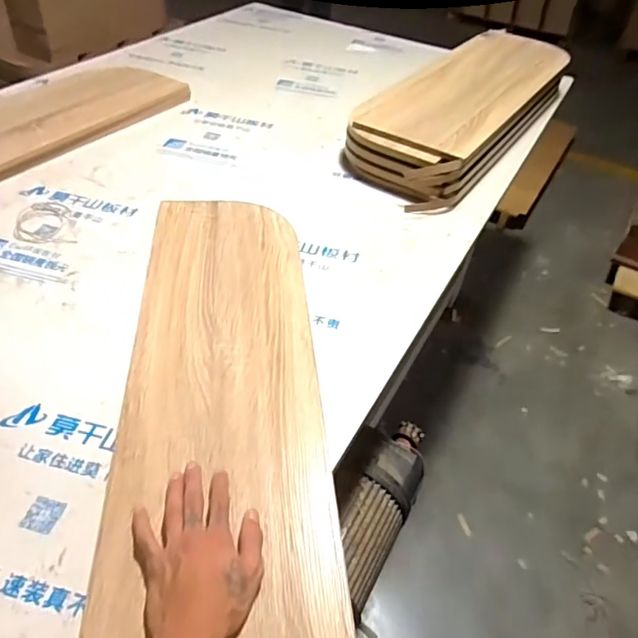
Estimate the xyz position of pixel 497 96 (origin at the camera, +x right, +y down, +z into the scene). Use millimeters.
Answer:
(370, -462, 1074)

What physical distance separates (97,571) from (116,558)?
19 millimetres

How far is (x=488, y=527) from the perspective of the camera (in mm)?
1342

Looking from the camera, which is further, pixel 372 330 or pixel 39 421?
pixel 372 330

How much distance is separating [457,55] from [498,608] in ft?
4.377

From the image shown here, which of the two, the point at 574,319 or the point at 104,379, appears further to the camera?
the point at 574,319

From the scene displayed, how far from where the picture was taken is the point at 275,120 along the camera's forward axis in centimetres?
117.8

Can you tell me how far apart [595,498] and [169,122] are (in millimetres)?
1460

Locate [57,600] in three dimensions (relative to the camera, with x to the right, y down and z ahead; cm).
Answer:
(-23.9, 25.7, 47.3)

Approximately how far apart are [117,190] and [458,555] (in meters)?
1.185

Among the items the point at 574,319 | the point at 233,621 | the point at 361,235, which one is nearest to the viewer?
the point at 233,621

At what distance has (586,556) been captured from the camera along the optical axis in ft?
4.442

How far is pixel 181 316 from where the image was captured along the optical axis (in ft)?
2.354

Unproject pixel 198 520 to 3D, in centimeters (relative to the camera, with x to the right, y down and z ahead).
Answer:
(-11.4, 19.1, 49.2)

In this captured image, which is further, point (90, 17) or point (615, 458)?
point (90, 17)

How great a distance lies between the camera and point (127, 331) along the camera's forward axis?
27.55 inches

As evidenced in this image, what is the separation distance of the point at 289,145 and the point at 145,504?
2.635 ft

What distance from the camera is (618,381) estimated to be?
5.657 feet

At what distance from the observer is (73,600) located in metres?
0.474

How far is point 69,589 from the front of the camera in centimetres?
48.1

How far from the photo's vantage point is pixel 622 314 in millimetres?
1918

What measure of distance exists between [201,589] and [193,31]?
4.995 feet

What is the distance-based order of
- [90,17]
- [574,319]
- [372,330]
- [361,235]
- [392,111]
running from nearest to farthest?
[372,330] < [361,235] < [392,111] < [574,319] < [90,17]
